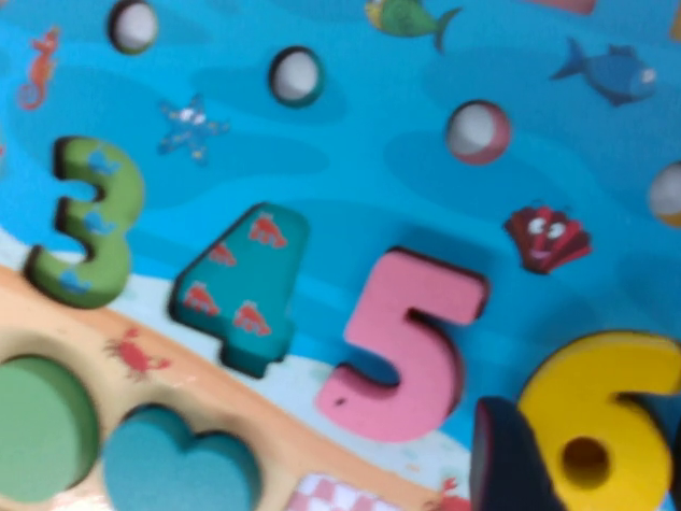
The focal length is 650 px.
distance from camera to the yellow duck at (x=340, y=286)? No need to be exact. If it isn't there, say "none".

none

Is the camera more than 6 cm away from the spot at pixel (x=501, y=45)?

Yep

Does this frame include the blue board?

Yep

